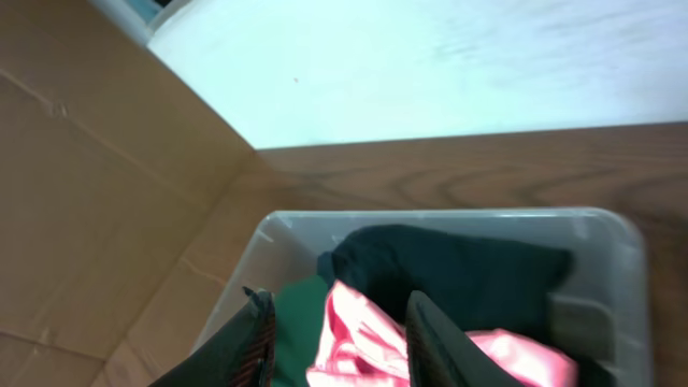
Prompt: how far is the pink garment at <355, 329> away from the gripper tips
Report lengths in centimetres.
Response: 18 centimetres

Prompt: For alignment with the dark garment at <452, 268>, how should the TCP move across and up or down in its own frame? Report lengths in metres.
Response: 0.09 metres right, 0.10 metres down

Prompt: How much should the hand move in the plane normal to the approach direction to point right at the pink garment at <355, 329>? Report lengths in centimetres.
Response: 1 centimetre right, 13 centimetres down

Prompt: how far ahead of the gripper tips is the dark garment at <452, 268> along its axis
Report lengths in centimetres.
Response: 16 centimetres

